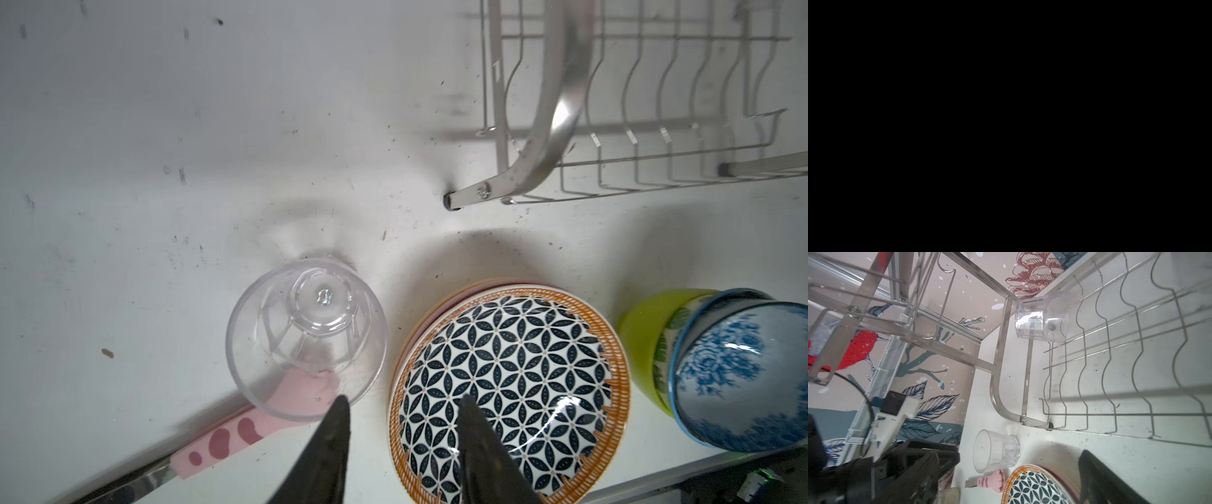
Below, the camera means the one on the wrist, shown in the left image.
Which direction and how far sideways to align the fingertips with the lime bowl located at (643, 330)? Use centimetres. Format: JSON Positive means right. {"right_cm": 21.7}
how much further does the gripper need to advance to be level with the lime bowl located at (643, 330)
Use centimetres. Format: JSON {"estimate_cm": 13.0}
